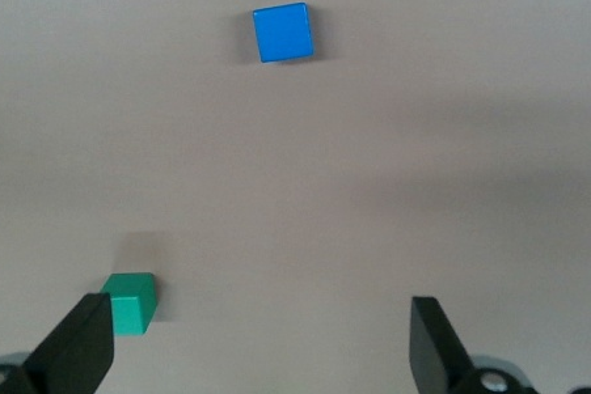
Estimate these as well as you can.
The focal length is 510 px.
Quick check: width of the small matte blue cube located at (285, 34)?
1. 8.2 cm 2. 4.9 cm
2
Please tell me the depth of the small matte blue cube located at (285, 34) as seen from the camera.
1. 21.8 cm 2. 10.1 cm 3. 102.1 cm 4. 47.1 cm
4
